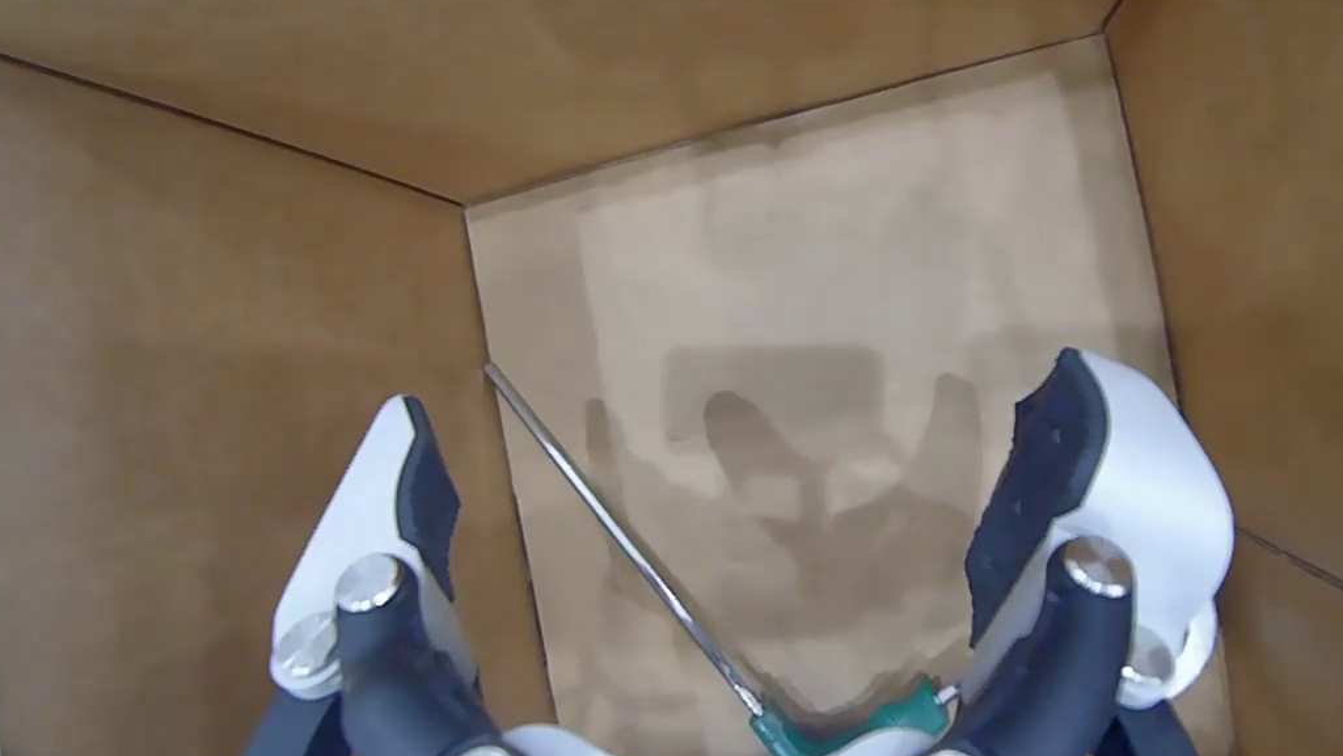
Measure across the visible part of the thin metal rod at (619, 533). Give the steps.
Actual size: about 15.3 cm
Edges: (486, 365), (762, 714)
Size in the image = sqrt((762 - 486)^2 + (714 - 365)^2) = 445 px
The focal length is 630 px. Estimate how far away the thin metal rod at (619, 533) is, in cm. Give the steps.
Depth = focal length * actual size / size in the image = 630 * 15.3 / 445 = 21.7 cm
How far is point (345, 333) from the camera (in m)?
0.176
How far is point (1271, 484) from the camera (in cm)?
13.6
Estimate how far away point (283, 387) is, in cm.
15.6
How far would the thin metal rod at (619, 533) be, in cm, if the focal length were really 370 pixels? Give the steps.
Depth = focal length * actual size / size in the image = 370 * 15.3 / 445 = 12.7 cm
